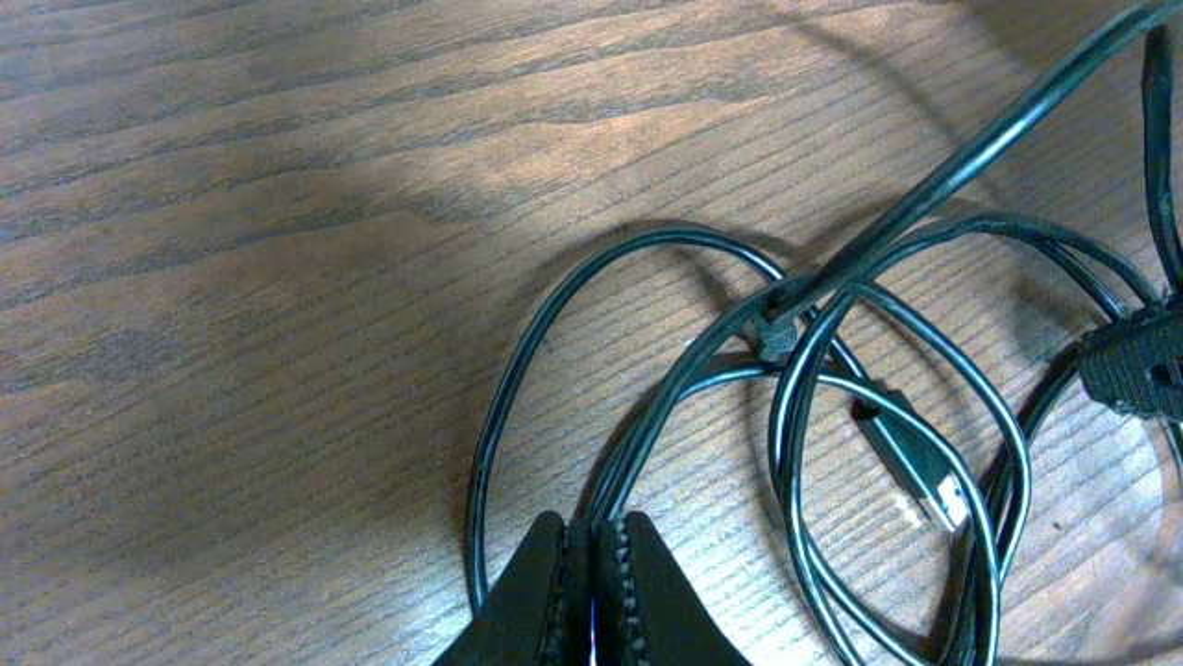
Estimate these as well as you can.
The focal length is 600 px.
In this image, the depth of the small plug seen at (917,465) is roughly 16.4 cm.
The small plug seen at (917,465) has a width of 1.3 cm.
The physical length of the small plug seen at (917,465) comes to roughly 4.6 cm.
